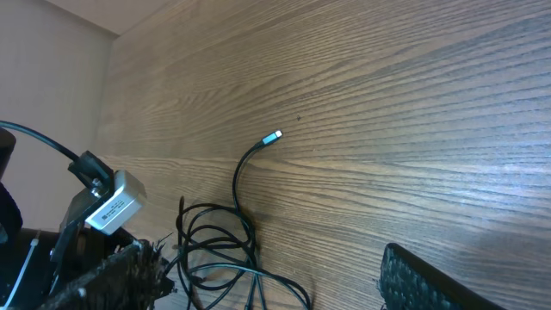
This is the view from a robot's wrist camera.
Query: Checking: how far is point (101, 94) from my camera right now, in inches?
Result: 34.6 inches
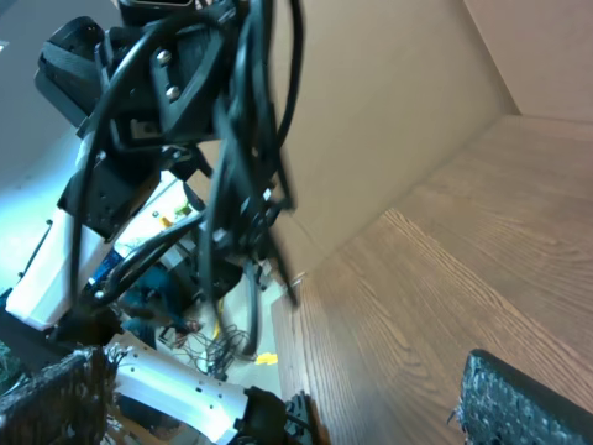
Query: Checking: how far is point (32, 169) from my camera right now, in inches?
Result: 137.7 inches
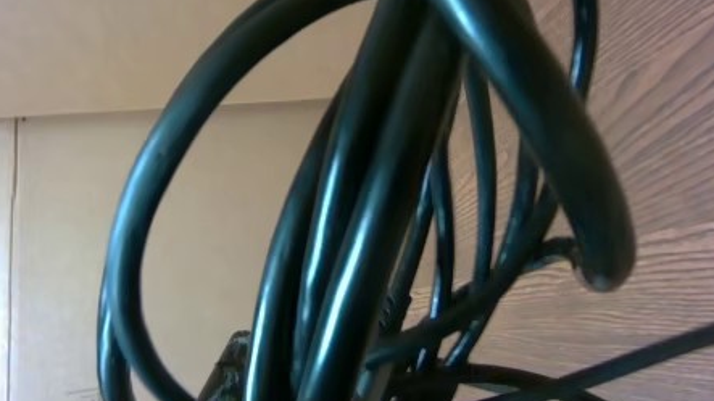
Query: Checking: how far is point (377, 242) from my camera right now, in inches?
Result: 2.4 inches
